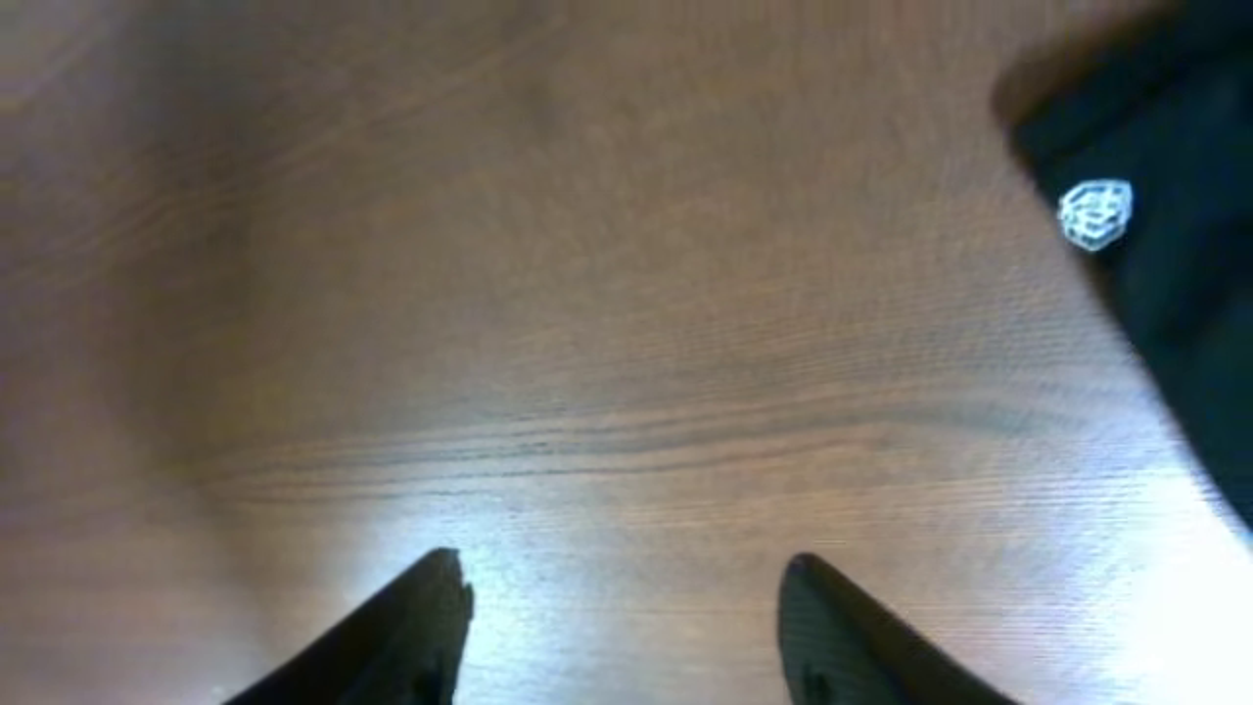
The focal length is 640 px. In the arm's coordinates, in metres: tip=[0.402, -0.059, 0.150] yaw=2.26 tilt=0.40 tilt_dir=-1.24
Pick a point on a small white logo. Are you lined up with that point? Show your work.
Small white logo: at (1093, 212)
Going straight down, the gripper lands at: (781, 330)
Error right in the picture ≈ 0.087 m
Error up in the picture ≈ 0.047 m
Picture right, in the arm's axes = (cos(yaw), sin(yaw)) = (cos(2.26), sin(2.26)) = (-0.636, 0.772)
Picture up, in the arm's axes = (-sin(yaw), cos(yaw)) = (-0.772, -0.636)
Move = error right × picture right + error up × picture up = 0.087 × (-0.636, 0.772) + 0.047 × (-0.772, -0.636) = (-0.092, 0.037) m
Target = tip + move = (0.402, -0.059) + (-0.092, 0.037) = (0.310, -0.022) m
Distance to move = √((-0.092)² + 0.037²) = 0.099 m
Lined up (within 0.02 m)? 0.099 ≥ 0.02, so no
